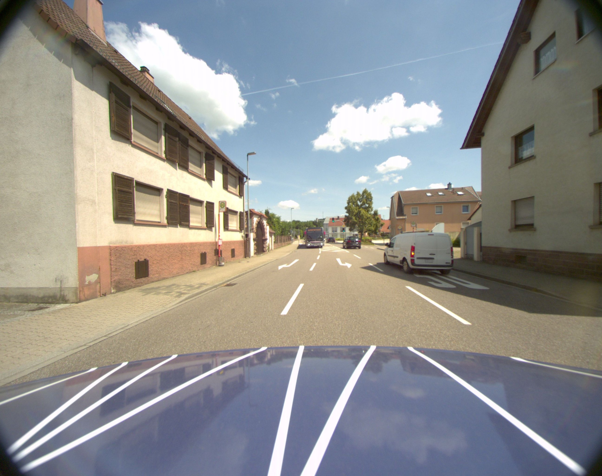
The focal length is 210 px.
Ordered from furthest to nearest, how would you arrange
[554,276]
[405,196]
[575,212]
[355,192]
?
[355,192], [405,196], [554,276], [575,212]

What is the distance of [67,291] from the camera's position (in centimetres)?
532

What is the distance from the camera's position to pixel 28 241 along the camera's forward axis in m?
5.40

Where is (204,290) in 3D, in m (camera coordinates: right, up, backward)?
(-3.36, -1.71, -7.26)

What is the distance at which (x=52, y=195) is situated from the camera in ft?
17.3

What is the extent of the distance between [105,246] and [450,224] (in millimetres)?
40174

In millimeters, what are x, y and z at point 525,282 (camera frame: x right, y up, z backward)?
(7596, -1448, -7182)

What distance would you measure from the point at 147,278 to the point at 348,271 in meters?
8.05

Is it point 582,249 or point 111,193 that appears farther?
point 582,249

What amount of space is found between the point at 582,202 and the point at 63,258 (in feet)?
50.3

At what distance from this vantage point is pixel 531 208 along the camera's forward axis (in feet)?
29.1

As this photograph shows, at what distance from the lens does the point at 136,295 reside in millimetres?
6610

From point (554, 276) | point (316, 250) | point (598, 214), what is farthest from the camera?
point (316, 250)

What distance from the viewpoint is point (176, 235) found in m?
9.04

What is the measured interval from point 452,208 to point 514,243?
2803cm

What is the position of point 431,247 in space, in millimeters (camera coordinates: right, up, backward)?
(4754, -268, -7742)

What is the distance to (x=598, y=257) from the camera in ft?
21.3

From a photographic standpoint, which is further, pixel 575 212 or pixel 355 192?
pixel 355 192

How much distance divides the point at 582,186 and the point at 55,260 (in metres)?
15.6

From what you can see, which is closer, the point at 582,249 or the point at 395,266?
the point at 582,249

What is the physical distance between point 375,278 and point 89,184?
952 cm

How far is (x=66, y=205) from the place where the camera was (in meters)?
5.26

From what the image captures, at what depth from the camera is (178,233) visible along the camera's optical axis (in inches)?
359
